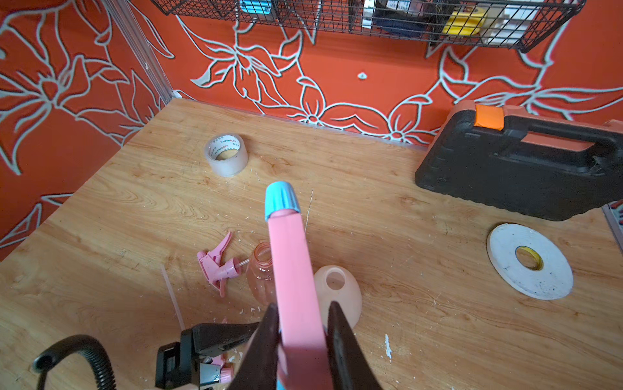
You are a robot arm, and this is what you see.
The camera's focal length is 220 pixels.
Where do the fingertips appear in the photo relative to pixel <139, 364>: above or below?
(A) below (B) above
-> (B)
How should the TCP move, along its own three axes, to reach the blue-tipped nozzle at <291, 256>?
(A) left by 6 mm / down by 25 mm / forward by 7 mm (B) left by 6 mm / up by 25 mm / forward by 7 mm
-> (B)
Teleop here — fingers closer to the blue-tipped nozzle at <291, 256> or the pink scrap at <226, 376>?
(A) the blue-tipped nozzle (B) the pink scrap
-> (A)
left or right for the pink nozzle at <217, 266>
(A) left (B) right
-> (A)
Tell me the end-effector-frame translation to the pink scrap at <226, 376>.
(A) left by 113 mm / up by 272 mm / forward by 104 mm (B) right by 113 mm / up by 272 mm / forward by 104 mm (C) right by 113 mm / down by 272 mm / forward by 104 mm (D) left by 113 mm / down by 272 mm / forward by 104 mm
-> (D)
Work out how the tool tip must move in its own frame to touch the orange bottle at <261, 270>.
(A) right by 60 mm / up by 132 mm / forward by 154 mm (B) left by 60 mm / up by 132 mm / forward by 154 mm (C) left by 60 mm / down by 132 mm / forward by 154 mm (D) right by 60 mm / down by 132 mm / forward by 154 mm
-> (C)
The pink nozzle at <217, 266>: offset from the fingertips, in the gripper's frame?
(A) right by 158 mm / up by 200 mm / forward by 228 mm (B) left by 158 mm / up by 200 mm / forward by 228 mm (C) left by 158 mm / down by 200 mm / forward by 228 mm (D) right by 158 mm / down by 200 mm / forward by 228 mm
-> (C)
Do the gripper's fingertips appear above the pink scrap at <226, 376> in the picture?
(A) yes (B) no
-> (A)
